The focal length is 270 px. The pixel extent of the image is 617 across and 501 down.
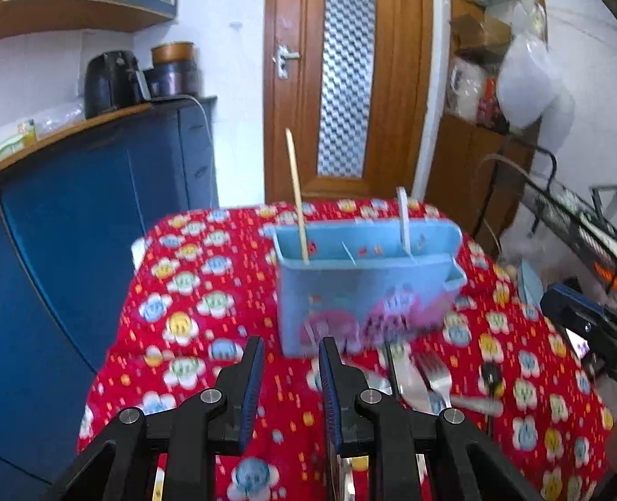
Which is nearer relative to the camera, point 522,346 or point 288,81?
point 522,346

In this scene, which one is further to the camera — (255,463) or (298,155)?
(298,155)

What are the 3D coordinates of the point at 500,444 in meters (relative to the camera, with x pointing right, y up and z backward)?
(0.181, -0.169, -0.155)

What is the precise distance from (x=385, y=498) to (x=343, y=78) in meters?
1.51

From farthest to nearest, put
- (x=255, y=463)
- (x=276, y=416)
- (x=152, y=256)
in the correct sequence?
(x=152, y=256)
(x=276, y=416)
(x=255, y=463)

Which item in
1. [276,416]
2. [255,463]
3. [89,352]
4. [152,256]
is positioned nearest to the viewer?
[255,463]

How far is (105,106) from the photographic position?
0.72 m

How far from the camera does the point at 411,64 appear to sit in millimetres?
1125

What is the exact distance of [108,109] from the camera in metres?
0.72

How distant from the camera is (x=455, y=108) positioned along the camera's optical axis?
102.6 cm

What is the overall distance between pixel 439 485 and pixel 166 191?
1.14 meters

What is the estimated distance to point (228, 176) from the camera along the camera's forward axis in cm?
153.3

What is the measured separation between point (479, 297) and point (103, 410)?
1.595 ft

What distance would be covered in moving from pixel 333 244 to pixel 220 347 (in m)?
0.16

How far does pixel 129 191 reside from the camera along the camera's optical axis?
72.0 cm

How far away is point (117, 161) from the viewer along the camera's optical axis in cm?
63.4

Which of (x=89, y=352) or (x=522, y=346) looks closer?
(x=522, y=346)

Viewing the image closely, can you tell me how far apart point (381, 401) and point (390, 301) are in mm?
159

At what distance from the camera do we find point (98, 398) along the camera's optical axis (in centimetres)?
17.1

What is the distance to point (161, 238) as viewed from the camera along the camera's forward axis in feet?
1.32

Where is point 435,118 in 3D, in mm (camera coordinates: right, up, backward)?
(693, 731, -1260)

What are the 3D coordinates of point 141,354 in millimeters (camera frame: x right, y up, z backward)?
(-175, -106, -233)

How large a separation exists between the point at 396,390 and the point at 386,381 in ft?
0.05
